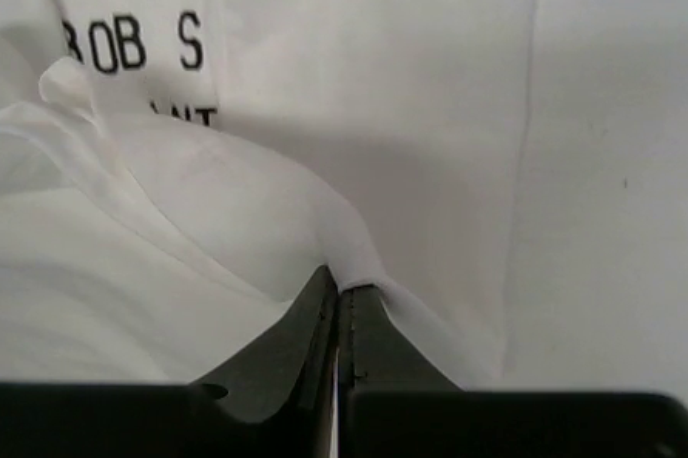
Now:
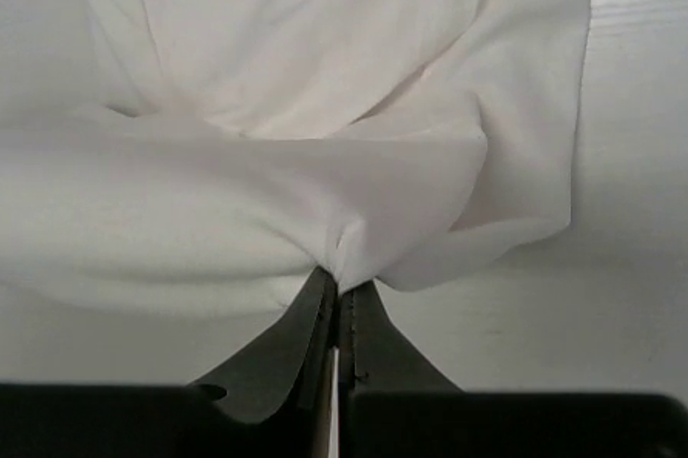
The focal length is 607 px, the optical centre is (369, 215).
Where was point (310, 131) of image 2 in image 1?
hidden
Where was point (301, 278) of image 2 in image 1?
moved
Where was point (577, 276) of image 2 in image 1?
hidden
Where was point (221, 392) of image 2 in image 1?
on the gripper
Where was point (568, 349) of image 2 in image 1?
out of view
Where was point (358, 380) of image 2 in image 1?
on the gripper
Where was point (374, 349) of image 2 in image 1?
on the gripper
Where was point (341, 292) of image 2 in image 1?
on the gripper
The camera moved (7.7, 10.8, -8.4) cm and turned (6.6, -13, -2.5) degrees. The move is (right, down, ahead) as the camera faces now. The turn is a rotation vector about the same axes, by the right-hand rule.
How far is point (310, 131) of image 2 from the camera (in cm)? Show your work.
In image 1: hidden, so can't triangulate
Depth by eye ≈ 33.3 cm
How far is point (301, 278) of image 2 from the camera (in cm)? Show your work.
In image 1: it moved, so can't triangulate
Depth by eye ≈ 15.5 cm
